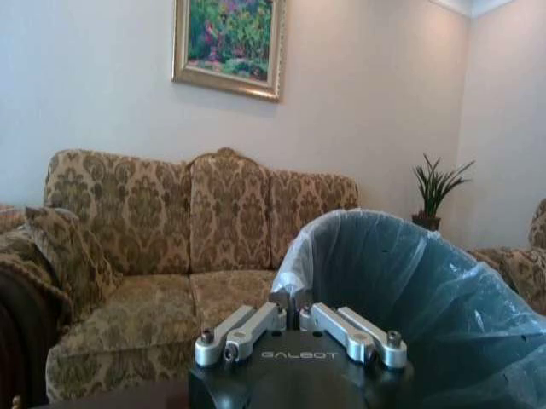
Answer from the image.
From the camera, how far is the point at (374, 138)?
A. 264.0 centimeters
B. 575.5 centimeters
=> A
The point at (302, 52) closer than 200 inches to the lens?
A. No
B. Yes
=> B
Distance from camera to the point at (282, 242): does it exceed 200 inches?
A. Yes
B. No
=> B
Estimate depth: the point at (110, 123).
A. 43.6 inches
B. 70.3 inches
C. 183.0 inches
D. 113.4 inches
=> B
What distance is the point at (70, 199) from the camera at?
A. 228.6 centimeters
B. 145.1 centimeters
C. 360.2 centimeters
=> B
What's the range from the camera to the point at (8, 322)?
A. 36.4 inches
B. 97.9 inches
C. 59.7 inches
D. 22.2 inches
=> A
